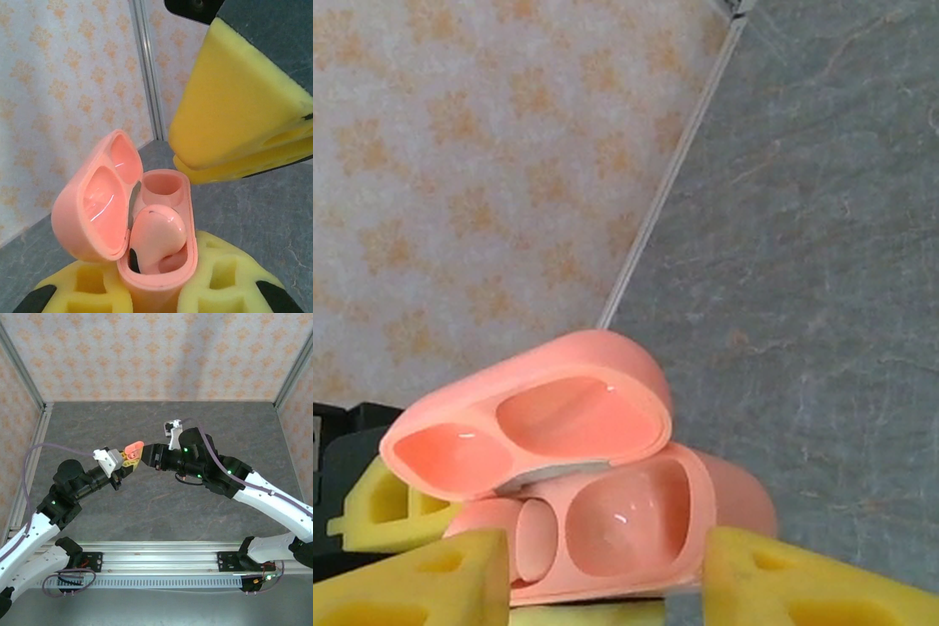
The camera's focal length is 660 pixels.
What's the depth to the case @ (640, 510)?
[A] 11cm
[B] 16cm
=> A
